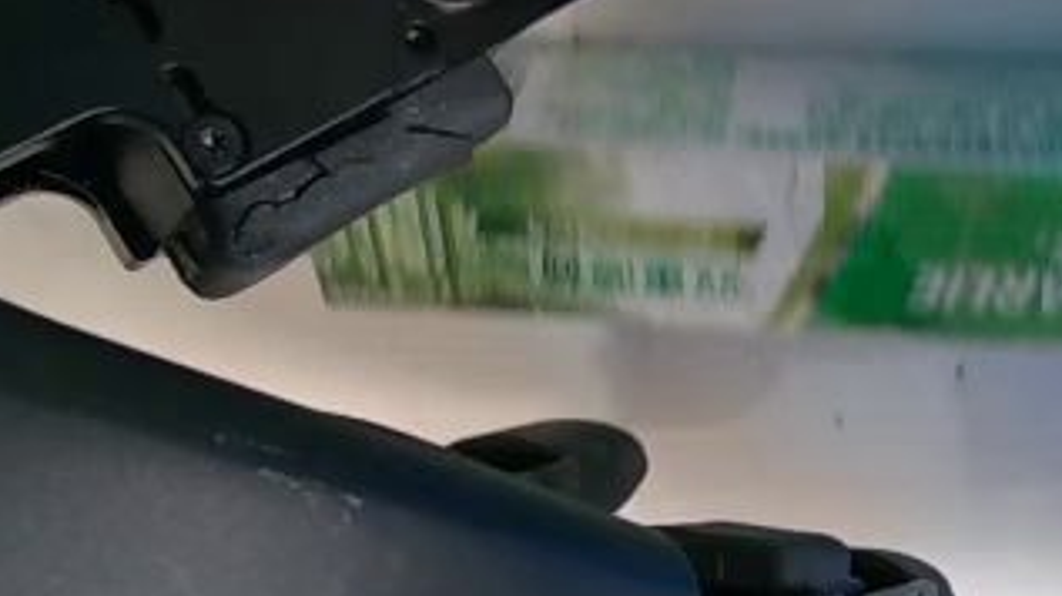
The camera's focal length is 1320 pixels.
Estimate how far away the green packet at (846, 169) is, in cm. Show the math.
Real size: about 3.7 cm
Opposite edges: (840, 326), (851, 61)
Apparent size = sqrt((851 - 840)^2 + (326 - 61)^2) = 265 px
Depth = focal length * real size / apparent size = 1320 * 3.7 / 265 = 18.4 cm
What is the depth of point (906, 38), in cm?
19.1
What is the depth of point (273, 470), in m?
0.069
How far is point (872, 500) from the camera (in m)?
0.256
